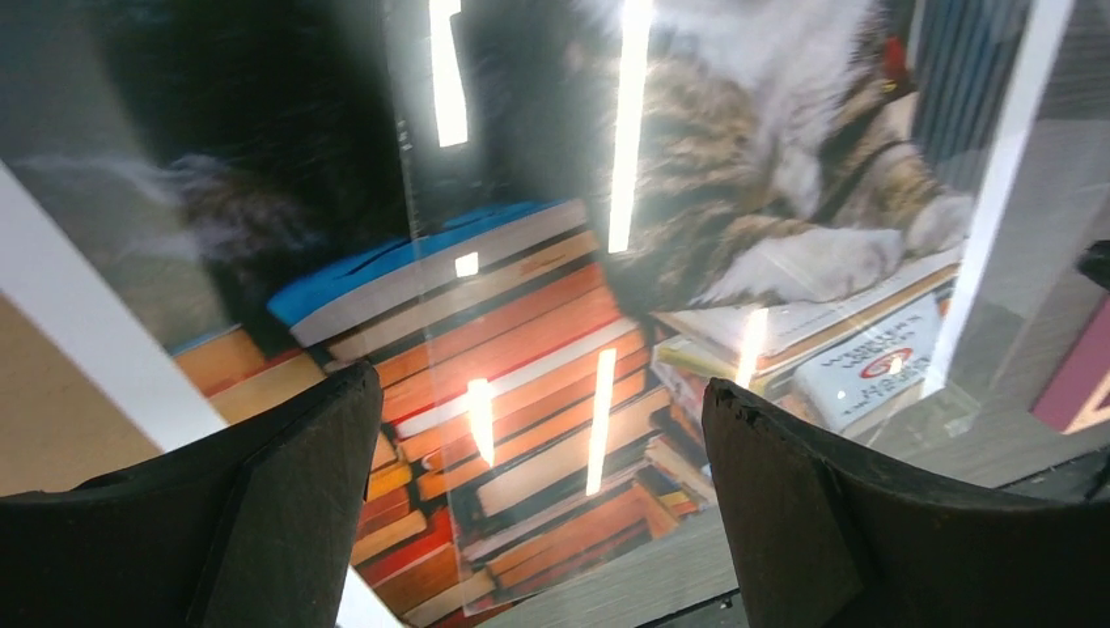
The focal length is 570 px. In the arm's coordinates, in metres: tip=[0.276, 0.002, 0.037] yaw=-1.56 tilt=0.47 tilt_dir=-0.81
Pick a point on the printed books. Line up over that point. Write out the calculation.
Printed books: at (524, 327)
Where the gripper would land: (515, 335)
Gap right in the picture ≈ 0.003 m
Gap up in the picture ≈ 0.003 m
Picture right, in the arm's axes = (cos(yaw), sin(yaw)) = (cos(-1.56), sin(-1.56)) = (0.011, -1.000)
Picture up, in the arm's axes = (-sin(yaw), cos(yaw)) = (1.000, 0.011)
Move = gap right × picture right + gap up × picture up = 0.003 × (0.011, -1.000) + 0.003 × (1.000, 0.011) = (0.003, -0.003) m
Target = tip + move = (0.276, 0.002) + (0.003, -0.003) = (0.279, -0.001) m
Distance to move = √(0.003² + (-0.003)²) = 0.004 m
Lined up before the move (within 0.02 m)? 0.004 < 0.02, so yes
